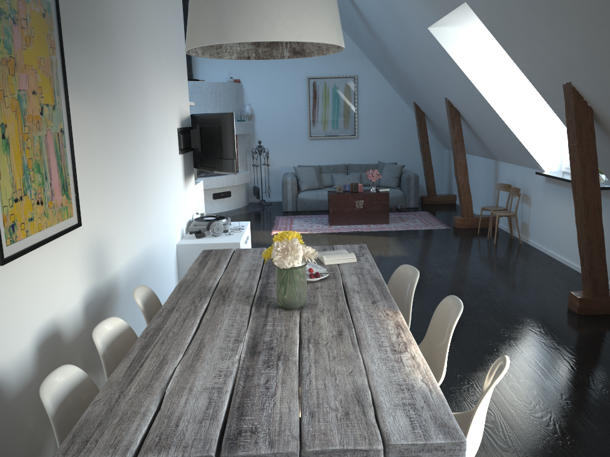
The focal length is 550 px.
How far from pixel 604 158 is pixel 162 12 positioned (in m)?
4.10

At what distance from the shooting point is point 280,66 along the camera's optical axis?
34.7ft

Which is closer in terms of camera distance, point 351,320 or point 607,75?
point 351,320

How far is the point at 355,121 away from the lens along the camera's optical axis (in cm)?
1076

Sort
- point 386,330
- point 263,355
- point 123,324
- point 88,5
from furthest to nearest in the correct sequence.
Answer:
point 88,5 → point 123,324 → point 386,330 → point 263,355

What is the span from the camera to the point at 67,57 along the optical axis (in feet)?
9.53

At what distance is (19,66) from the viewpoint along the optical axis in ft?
7.71

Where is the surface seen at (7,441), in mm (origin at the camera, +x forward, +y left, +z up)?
(2225, 1188, -850)

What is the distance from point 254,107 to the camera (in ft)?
35.2

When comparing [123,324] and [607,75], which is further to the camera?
[607,75]

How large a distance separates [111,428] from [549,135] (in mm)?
6043

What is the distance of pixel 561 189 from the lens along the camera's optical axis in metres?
6.05

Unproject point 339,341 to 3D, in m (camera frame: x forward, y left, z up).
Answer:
(2.21, -0.14, -0.45)

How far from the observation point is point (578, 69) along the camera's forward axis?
3.93 metres

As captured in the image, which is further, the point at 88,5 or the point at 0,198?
the point at 88,5

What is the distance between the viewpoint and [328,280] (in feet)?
9.86

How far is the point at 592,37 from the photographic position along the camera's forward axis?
346 cm

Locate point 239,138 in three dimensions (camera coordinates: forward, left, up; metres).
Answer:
(10.36, 1.23, 1.68)

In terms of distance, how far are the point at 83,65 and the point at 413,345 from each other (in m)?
2.37

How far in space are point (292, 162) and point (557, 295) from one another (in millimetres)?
6731

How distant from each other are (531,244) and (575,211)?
2.48 metres

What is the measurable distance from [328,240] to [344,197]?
1.12m

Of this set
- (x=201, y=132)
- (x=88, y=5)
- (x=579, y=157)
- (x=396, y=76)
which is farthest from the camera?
(x=396, y=76)
